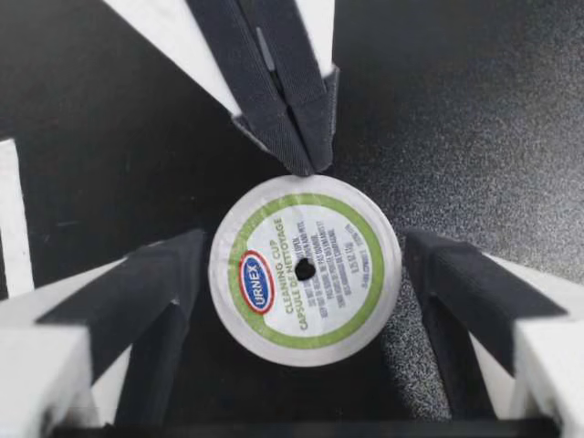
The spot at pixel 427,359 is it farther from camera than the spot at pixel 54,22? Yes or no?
No
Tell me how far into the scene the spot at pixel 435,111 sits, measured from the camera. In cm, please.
Roughly 19 centimetres
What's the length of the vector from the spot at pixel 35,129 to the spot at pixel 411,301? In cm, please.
Roughly 14 centimetres
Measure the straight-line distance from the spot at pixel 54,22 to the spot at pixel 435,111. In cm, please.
Roughly 14 centimetres
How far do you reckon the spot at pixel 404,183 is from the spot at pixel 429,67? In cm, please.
Roughly 4 centimetres
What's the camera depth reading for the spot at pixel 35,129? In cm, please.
Roughly 20 centimetres
